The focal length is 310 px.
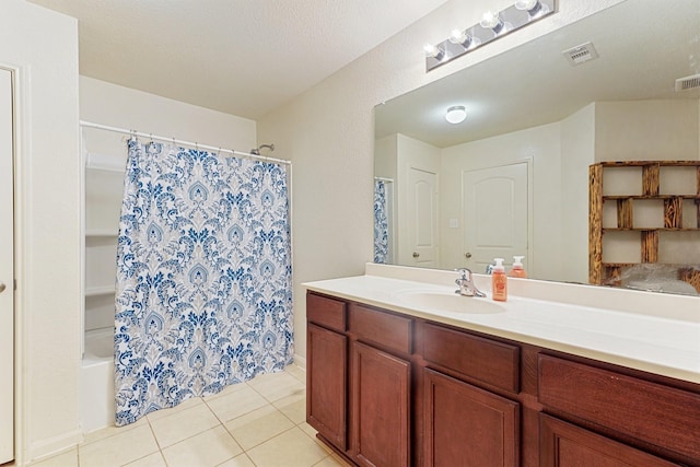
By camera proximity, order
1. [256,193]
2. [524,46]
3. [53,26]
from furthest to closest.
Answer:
[256,193], [53,26], [524,46]

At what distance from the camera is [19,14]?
5.09 feet

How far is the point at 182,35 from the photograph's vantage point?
186 cm

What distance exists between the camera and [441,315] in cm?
107

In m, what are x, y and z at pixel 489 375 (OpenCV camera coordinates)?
(0.42, 0.43, 0.95)

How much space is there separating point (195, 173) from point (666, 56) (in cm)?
243

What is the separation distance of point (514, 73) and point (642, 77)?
462 mm

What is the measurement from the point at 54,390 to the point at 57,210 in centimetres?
94

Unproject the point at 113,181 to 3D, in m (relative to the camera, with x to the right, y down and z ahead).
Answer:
(-1.92, -0.43, 2.55)

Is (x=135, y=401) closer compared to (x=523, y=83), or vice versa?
(x=523, y=83)

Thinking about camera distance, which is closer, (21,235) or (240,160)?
(21,235)

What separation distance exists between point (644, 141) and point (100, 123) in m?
3.29

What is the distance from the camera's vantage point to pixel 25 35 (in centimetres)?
157

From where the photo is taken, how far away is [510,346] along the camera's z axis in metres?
0.91

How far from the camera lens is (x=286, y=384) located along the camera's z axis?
236cm

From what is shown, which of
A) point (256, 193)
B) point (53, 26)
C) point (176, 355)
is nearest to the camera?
point (53, 26)

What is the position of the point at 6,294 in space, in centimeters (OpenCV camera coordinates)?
(-167, 30, 152)

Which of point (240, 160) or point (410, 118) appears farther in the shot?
point (240, 160)

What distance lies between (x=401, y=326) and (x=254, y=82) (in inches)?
85.2

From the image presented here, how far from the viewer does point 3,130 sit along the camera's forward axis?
1.51 meters

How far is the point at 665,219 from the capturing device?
109 centimetres

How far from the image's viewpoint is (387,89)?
6.34 ft

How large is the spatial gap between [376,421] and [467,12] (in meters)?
1.95
